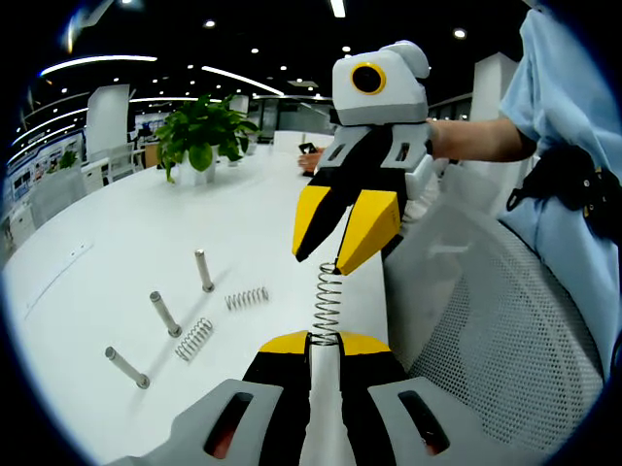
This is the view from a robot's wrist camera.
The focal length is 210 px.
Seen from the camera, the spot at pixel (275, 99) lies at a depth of 505 cm.
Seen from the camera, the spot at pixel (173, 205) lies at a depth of 44 cm.
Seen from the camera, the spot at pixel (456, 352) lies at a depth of 15 cm.
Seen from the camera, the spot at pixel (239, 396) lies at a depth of 5 cm.
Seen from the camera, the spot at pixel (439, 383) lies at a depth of 14 cm.
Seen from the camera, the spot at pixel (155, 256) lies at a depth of 26 cm.
